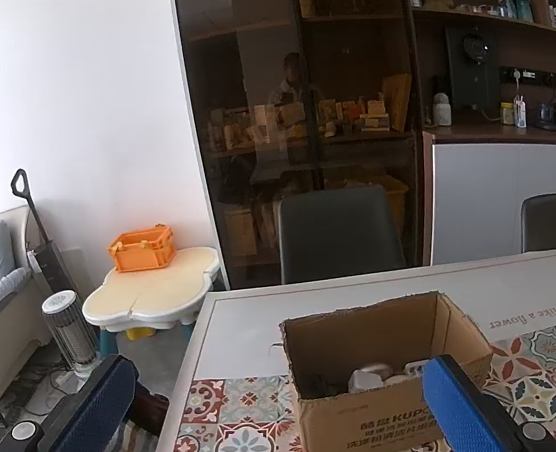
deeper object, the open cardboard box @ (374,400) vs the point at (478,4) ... point at (478,4)
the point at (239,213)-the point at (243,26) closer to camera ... point at (243,26)
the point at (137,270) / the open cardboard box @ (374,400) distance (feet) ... 5.0
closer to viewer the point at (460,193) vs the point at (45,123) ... point at (460,193)
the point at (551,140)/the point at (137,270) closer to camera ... point at (551,140)
